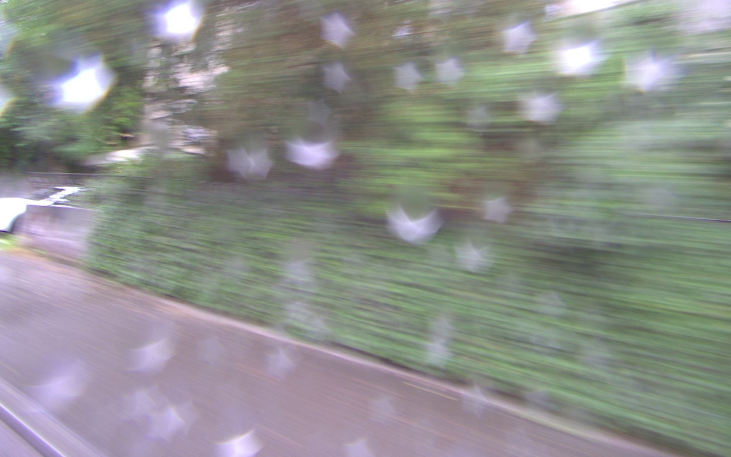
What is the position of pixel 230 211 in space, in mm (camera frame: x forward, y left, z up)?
(5891, 1884, 235)

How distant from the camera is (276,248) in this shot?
5.14 metres

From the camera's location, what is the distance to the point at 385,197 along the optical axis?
14.1 feet

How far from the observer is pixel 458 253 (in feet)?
13.6

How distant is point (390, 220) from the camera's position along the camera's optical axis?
4205 mm

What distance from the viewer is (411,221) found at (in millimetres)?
4581

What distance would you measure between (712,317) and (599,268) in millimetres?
792

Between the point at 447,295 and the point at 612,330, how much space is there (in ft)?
4.55

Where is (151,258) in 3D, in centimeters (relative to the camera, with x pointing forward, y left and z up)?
(640, 326, -44)

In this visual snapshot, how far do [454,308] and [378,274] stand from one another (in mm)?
914

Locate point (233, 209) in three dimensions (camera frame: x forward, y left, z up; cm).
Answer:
(587, 183, 25)

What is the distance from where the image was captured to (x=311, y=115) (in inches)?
187

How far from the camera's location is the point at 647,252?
314cm

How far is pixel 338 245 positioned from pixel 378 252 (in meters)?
0.56

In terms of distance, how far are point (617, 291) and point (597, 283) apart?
19 centimetres

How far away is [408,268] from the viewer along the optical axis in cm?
436

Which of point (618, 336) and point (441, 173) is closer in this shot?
point (618, 336)

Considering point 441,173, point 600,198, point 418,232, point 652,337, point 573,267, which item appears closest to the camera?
point 600,198

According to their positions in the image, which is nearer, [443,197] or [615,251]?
[615,251]

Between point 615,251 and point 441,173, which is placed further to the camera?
point 441,173

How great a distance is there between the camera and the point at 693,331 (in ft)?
9.91

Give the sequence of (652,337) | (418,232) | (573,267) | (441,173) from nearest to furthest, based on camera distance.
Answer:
(652,337)
(573,267)
(441,173)
(418,232)

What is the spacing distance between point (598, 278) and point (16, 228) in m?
13.3
